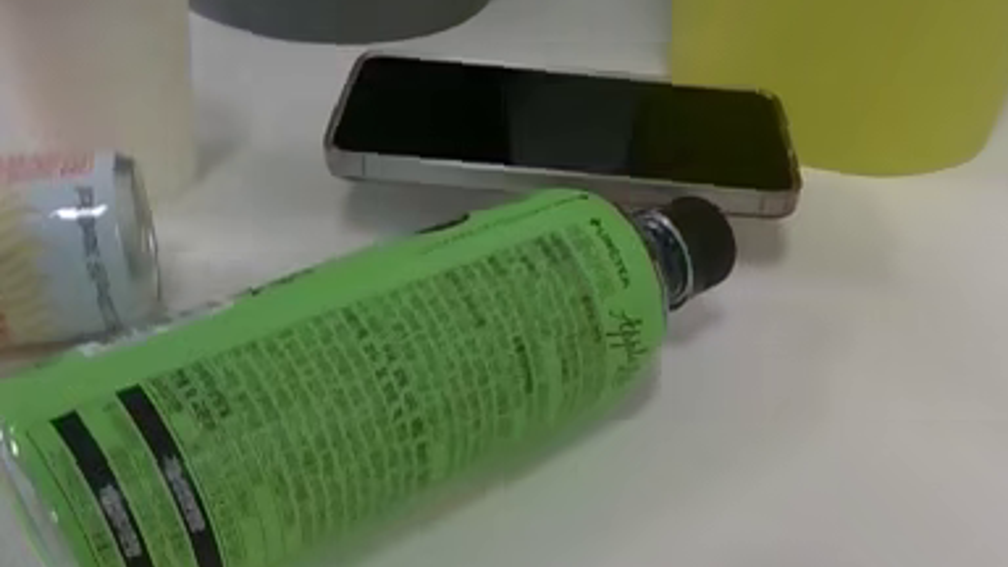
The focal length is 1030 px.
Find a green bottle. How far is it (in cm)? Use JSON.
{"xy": [169, 476], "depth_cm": 20.6}
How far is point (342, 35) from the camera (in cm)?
48.4
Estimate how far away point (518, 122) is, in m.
0.36
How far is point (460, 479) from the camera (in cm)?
26.4
